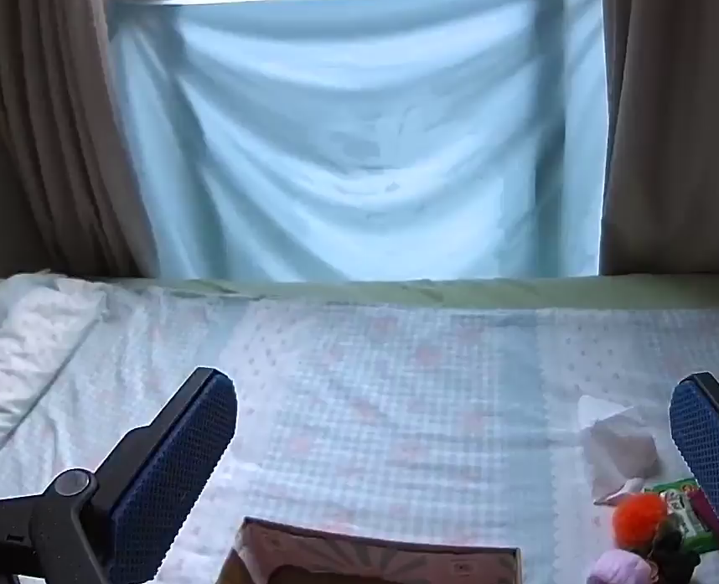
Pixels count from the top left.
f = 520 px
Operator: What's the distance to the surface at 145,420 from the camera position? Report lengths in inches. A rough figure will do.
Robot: About 34 in
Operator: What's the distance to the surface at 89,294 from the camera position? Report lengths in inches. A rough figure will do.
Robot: About 46 in
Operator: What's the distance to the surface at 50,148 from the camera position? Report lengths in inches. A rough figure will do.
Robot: About 46 in
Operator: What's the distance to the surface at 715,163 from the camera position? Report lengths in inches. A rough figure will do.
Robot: About 31 in
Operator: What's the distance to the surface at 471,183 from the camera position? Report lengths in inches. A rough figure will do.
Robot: About 47 in
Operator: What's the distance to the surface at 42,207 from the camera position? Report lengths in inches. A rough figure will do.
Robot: About 50 in
